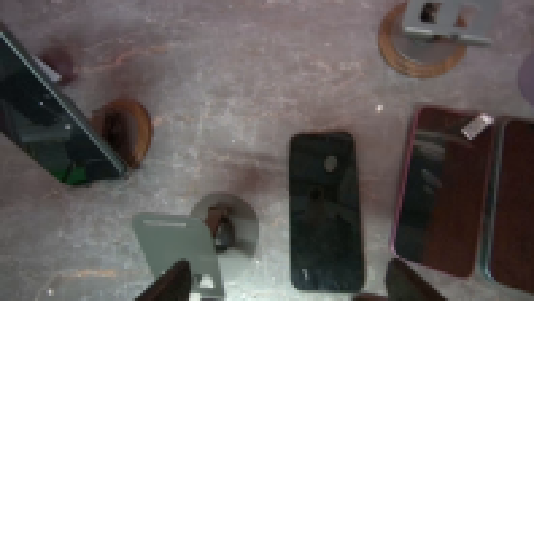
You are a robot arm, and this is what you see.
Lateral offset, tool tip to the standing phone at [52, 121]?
left 0.204 m

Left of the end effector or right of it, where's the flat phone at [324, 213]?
right

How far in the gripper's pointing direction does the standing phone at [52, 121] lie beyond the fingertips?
roughly 0.114 m

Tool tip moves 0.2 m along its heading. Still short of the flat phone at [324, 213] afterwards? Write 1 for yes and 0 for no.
0

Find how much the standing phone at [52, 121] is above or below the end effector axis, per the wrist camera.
up 0.032 m

